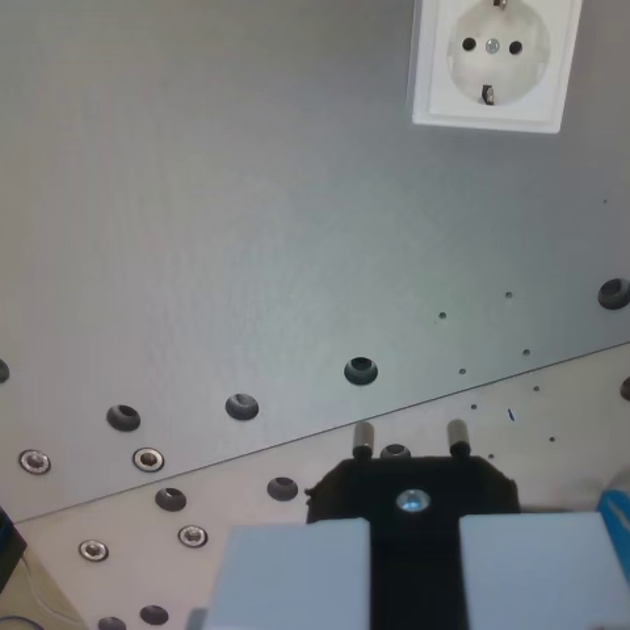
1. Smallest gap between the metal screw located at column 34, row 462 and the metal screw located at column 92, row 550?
54 millimetres
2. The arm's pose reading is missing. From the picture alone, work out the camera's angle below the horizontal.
63 degrees
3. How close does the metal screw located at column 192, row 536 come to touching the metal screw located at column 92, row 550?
45 millimetres
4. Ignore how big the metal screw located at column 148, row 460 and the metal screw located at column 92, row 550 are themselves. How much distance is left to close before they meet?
65 millimetres
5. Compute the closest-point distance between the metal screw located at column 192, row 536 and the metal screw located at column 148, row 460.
44 millimetres
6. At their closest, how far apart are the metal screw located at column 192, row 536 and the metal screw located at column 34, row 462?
83 millimetres
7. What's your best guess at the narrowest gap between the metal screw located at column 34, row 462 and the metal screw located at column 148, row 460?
48 millimetres
